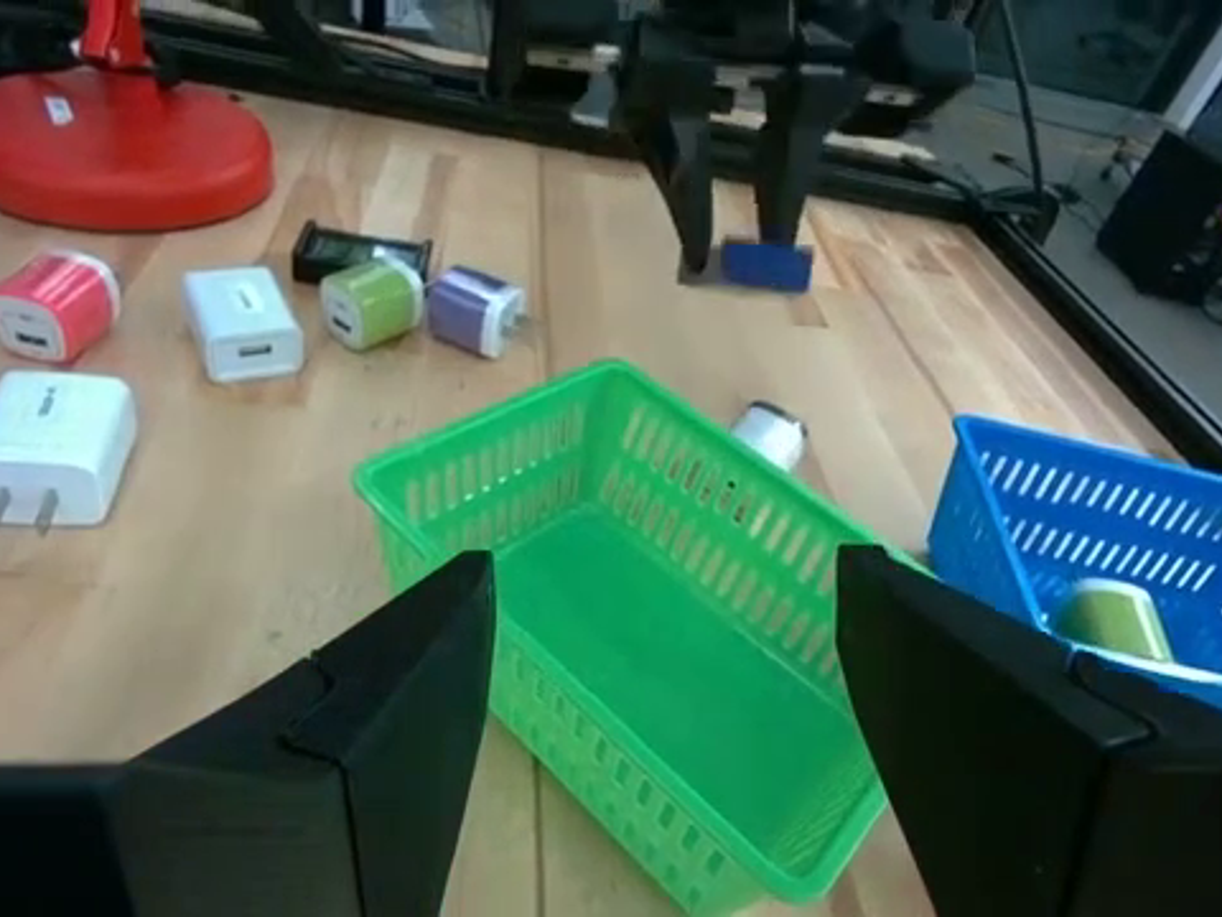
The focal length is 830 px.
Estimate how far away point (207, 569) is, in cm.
25.9
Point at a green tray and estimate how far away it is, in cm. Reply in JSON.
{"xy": [668, 691], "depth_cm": 25.9}
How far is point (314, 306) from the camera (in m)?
0.38
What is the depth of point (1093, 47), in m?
4.50
